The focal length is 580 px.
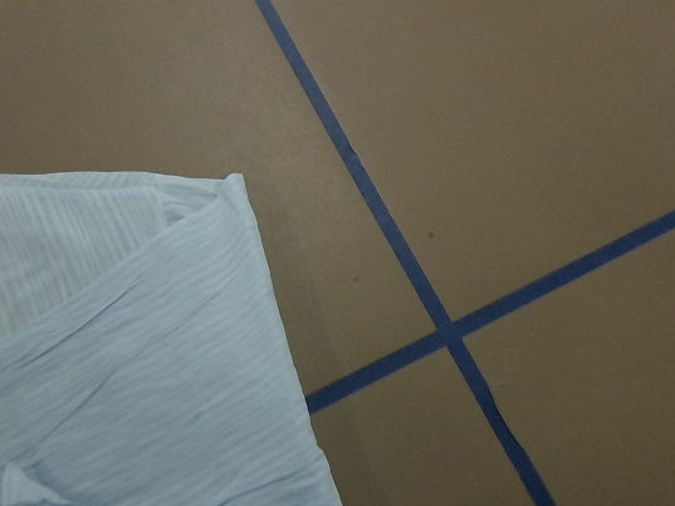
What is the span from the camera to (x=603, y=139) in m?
0.382

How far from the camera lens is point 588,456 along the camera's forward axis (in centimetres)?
30.8

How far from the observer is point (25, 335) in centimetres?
31.8

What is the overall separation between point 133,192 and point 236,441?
162 mm

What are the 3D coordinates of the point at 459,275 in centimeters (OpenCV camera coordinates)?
(7.2, 1.3, 34.2)

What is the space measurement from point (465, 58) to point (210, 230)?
0.212 meters

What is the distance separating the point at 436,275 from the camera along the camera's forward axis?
342mm

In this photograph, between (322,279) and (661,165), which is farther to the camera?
(661,165)

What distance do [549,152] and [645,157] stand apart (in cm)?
6.2

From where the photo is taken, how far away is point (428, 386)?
1.043 ft

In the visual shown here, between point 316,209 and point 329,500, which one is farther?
point 316,209

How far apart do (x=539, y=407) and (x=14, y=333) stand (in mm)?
290

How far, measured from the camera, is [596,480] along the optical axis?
30.4 cm

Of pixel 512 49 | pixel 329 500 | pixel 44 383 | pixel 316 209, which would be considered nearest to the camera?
pixel 329 500

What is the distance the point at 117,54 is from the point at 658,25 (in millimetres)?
381

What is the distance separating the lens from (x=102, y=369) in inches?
12.28

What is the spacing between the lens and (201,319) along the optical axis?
320 millimetres

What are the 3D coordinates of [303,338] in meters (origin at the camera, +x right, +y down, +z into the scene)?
(-0.019, 0.048, 0.325)

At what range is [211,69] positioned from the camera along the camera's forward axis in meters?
0.390

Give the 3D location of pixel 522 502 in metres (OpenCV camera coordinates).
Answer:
(0.095, 0.129, 0.298)

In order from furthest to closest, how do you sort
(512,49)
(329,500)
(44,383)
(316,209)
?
(512,49), (316,209), (44,383), (329,500)

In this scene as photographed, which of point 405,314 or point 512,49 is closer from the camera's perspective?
point 405,314

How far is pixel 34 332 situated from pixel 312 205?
17.2 centimetres
